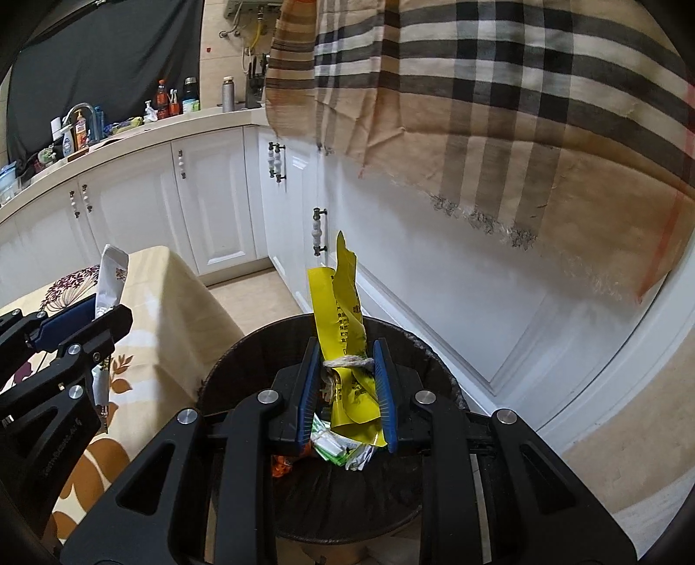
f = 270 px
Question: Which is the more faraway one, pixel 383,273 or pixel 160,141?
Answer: Comparing pixel 160,141 and pixel 383,273, the more distant object is pixel 160,141.

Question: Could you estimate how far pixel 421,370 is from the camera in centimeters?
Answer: The range from the camera to pixel 421,370 is 29.6 centimeters.

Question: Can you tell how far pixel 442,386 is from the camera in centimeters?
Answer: The distance between the camera and pixel 442,386 comes out to 26.5 centimeters.

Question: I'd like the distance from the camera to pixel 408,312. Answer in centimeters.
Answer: From where the picture was taken, pixel 408,312 is about 42.9 centimeters away.

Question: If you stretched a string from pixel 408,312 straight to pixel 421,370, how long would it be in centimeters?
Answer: Taking depth into account, pixel 408,312 and pixel 421,370 are 14.4 centimeters apart.

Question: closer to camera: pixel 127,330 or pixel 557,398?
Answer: Looking at pixel 127,330 and pixel 557,398, the camera sits closer to pixel 127,330.

